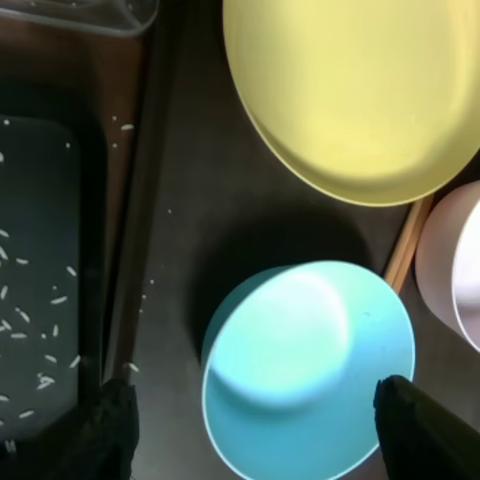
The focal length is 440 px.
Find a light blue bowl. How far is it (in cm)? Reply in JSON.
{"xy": [308, 337], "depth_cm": 26.7}
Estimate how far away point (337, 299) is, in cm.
26.2
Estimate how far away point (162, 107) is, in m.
0.219
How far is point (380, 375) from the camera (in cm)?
25.9
